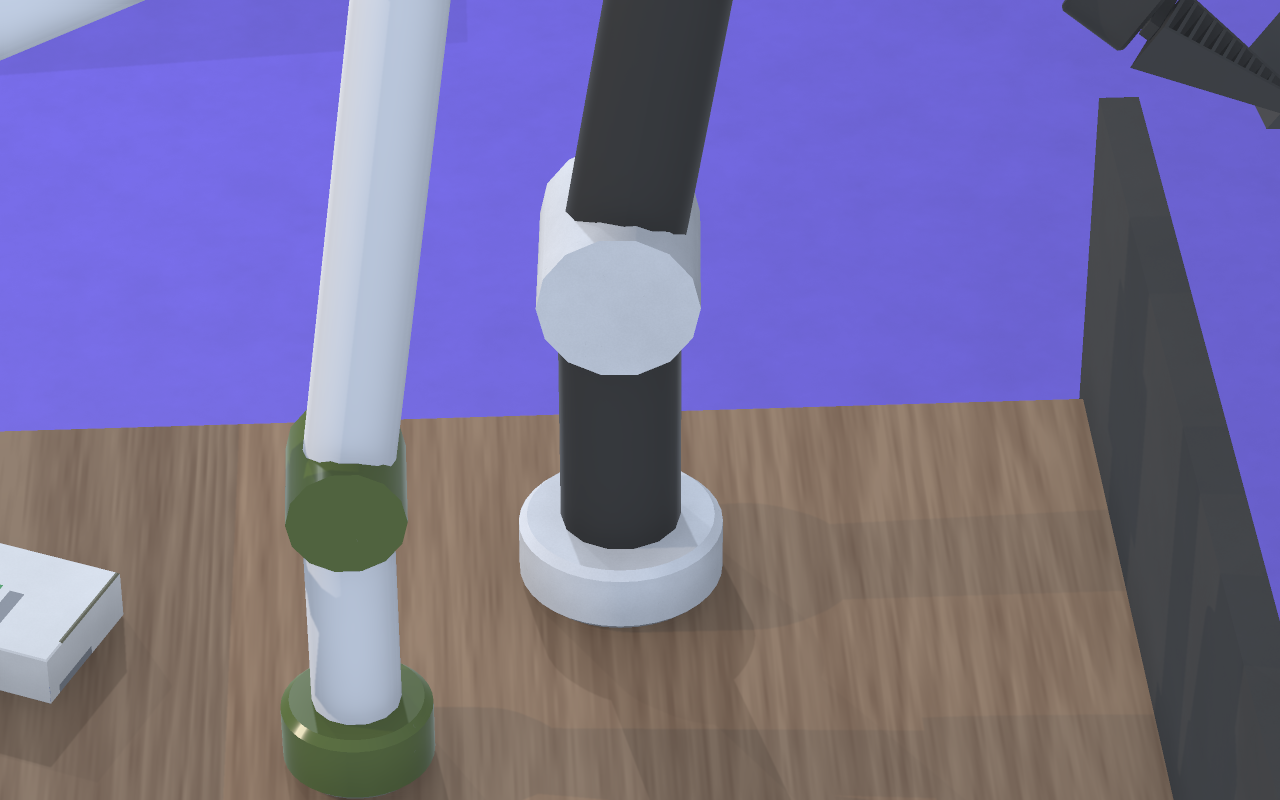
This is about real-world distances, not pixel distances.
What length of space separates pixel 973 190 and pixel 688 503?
167.7cm

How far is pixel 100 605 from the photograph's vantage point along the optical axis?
7.068ft

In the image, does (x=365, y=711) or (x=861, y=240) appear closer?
(x=365, y=711)

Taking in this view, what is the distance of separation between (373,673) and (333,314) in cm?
19.6

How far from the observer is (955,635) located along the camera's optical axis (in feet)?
7.11

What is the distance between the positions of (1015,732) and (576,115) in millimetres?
1893

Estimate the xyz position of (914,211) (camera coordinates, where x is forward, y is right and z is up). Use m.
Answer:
(3.811, 0.234, 0.161)

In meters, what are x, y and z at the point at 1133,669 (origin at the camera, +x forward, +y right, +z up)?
(2.146, 0.237, -0.129)

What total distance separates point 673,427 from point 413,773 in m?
0.21

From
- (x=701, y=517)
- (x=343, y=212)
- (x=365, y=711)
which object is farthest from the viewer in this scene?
(x=701, y=517)

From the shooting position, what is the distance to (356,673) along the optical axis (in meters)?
2.04

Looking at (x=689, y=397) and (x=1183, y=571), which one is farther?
(x=689, y=397)

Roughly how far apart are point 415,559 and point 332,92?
1.80 m

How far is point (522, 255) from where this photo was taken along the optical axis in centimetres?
375.7

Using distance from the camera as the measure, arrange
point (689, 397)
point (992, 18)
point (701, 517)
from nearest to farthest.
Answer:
1. point (701, 517)
2. point (689, 397)
3. point (992, 18)

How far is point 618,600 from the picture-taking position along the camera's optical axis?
2159 mm

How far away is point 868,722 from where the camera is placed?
211.4cm

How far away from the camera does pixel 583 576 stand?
2.16 meters

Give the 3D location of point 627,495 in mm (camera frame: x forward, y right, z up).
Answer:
(2149, -6, -46)

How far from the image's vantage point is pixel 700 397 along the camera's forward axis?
3586mm

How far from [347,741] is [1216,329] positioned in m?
1.74

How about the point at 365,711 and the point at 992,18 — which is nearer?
the point at 365,711

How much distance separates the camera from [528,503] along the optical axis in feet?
7.21
